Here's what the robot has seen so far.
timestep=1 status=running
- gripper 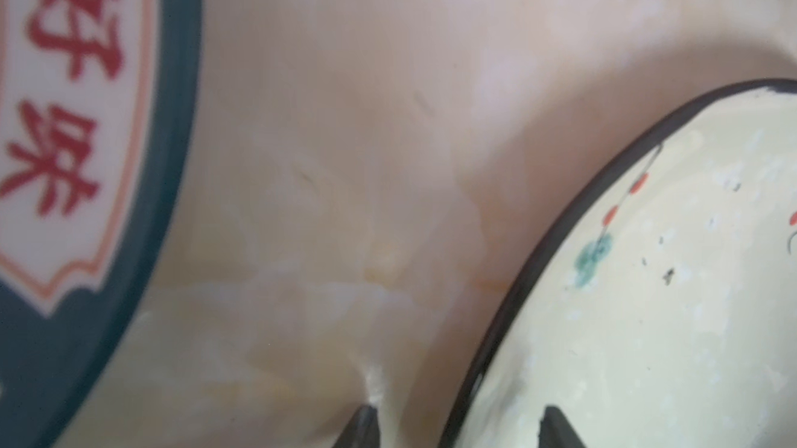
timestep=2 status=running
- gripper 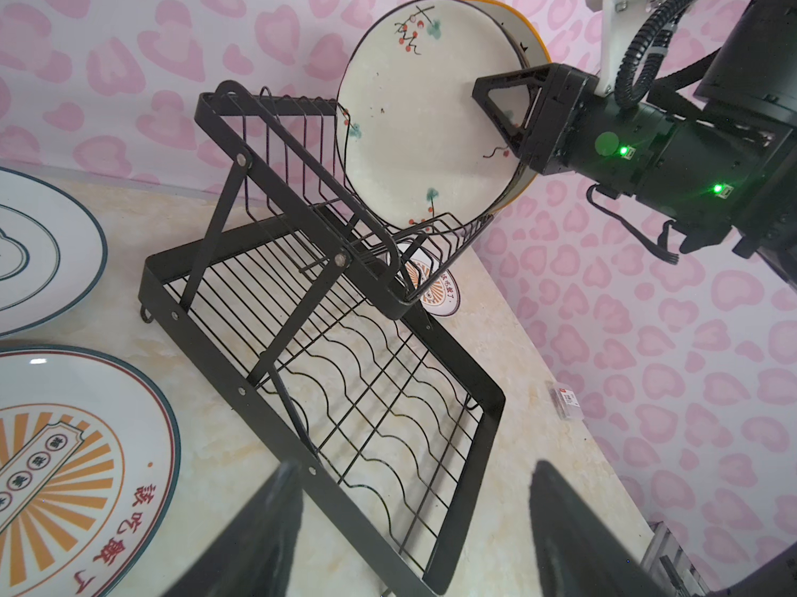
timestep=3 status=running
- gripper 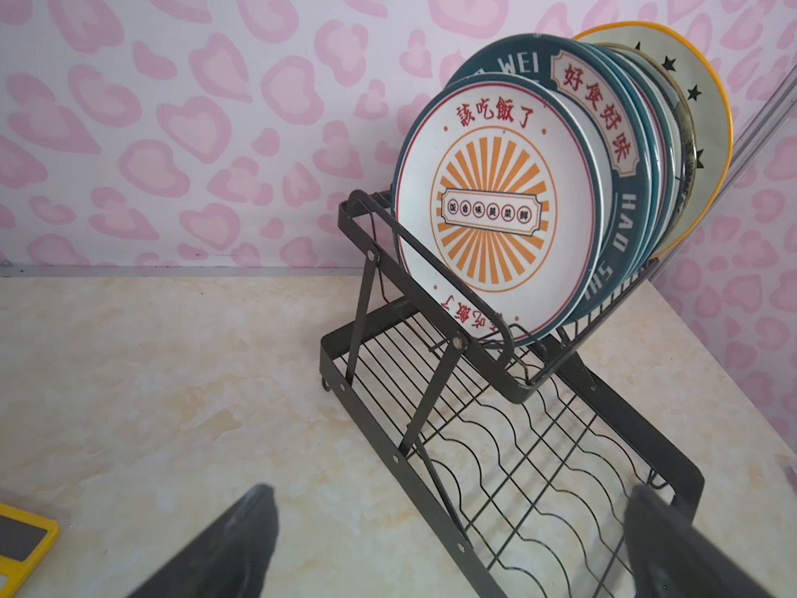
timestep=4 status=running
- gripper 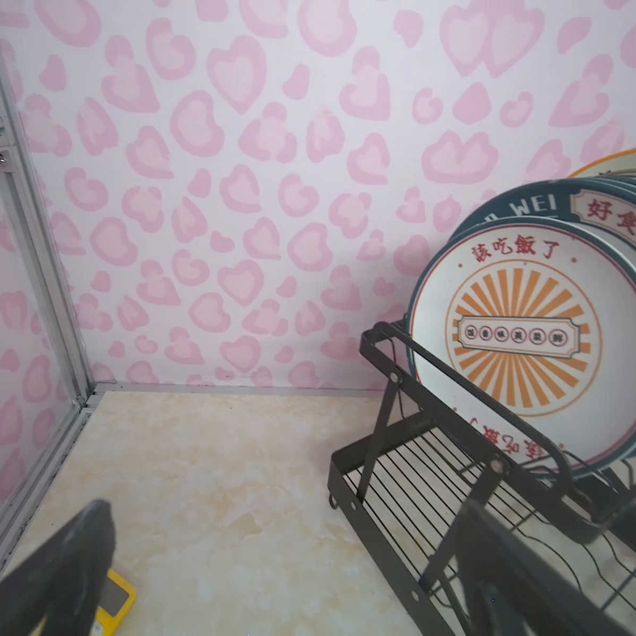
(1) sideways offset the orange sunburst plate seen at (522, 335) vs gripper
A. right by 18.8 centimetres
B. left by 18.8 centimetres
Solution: A
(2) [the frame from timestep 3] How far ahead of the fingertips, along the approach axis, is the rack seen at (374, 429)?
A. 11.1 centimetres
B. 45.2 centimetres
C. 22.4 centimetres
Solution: C
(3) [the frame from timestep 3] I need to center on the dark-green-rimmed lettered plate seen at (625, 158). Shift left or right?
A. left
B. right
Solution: B
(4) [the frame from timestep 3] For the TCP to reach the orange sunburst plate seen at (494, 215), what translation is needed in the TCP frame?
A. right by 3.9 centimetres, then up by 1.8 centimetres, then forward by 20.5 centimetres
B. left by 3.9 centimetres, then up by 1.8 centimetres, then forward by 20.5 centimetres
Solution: A
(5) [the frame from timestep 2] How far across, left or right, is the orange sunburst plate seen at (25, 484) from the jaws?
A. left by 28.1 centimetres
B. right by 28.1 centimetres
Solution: A
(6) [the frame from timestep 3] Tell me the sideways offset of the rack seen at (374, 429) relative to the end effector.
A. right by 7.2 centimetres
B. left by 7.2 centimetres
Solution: B
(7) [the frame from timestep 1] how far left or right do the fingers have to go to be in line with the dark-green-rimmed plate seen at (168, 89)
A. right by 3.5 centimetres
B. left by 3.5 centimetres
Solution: B
